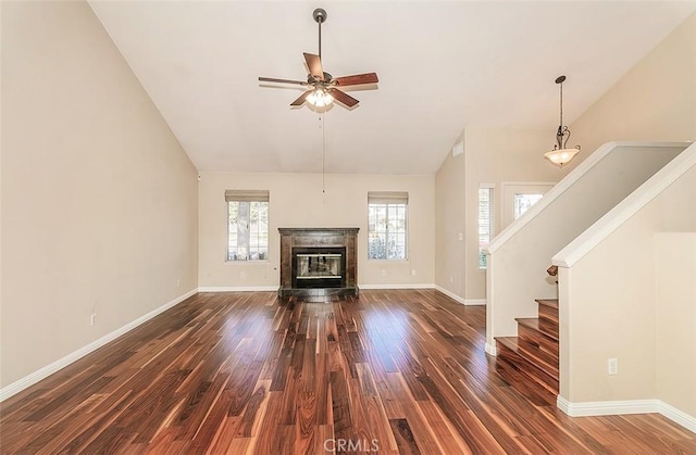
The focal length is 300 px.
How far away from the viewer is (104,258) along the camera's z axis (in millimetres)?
3512

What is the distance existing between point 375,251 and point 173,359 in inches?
180

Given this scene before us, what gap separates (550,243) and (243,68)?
436 cm

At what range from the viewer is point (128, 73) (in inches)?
154

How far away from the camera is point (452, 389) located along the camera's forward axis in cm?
249

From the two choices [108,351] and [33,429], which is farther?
[108,351]

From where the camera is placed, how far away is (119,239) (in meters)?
3.78

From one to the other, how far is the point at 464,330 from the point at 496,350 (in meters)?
0.77

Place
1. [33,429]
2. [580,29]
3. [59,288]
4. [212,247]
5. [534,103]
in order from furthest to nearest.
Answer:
[212,247], [534,103], [580,29], [59,288], [33,429]

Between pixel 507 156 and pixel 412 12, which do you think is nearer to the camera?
pixel 412 12

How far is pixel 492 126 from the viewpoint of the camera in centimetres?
531

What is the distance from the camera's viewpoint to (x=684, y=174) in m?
2.21

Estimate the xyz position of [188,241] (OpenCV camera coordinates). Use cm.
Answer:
(-314, 28, 589)

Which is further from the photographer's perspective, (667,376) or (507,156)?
(507,156)

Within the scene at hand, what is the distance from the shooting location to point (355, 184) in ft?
22.2

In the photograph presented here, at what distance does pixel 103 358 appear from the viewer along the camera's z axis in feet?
10.2

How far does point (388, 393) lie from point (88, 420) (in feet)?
7.11

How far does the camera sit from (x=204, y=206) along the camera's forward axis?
21.2 ft

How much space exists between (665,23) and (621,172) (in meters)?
2.25

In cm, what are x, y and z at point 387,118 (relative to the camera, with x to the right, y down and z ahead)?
(67, -183, 504)

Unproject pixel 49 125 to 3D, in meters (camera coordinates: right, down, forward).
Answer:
(-2.75, -0.94, 2.76)

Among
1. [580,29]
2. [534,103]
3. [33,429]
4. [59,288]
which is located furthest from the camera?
[534,103]

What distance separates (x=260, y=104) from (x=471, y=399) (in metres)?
4.61
